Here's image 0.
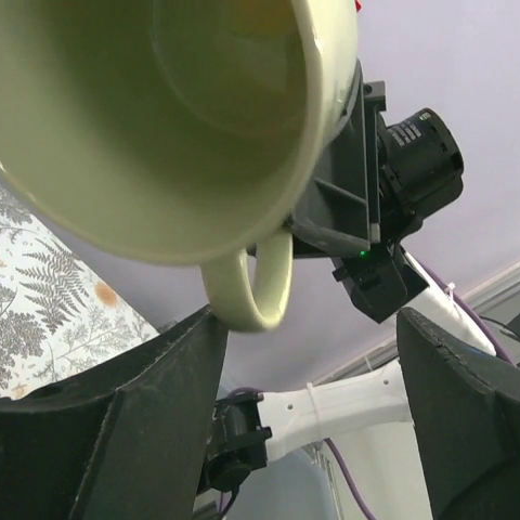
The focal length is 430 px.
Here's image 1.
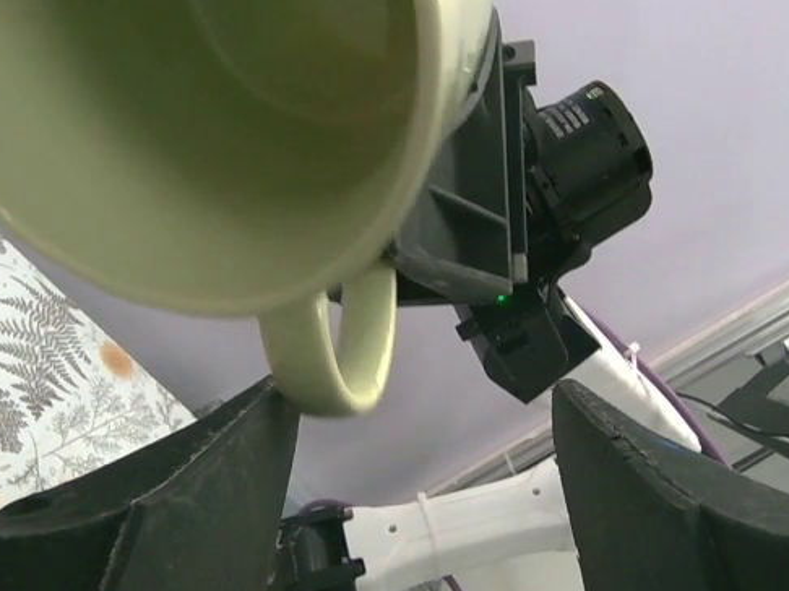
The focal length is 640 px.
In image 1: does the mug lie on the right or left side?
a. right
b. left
b.
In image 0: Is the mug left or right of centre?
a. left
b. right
a.
